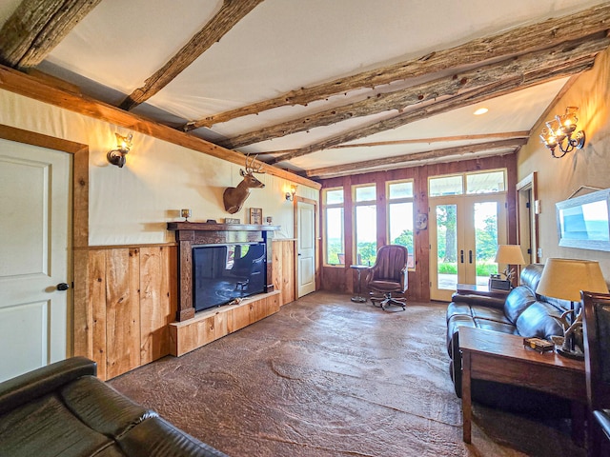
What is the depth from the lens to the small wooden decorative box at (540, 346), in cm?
174.3
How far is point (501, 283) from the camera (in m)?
3.613
